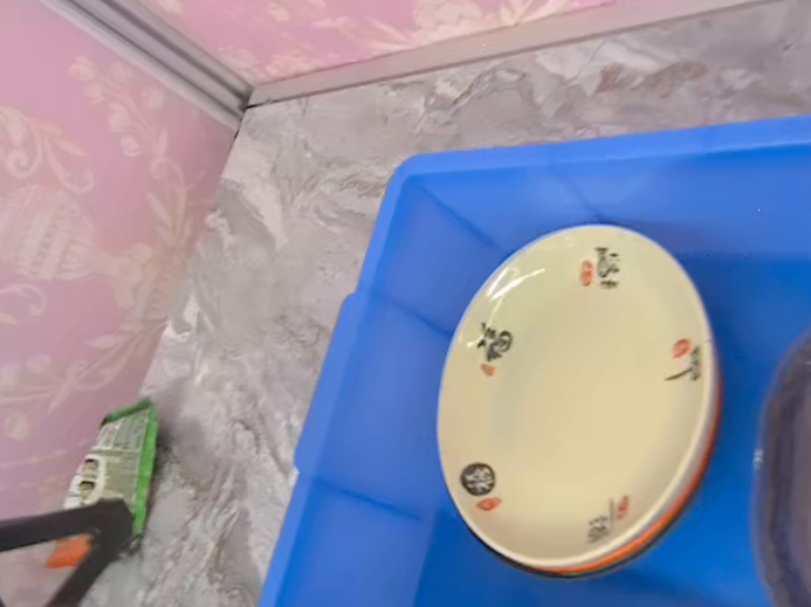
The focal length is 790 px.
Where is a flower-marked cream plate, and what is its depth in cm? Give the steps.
Position in the image: (577, 373)
Edge pixels: (578, 227), (578, 573)
Size in the image = 573 - 227 = 346 px
True size ≈ 15.5 cm
Depth = focal length * true size / size in the image = 790 * 15.5 / 346 = 35.4 cm
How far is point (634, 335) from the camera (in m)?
0.373
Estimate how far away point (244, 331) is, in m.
0.648
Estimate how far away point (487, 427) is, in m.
0.409
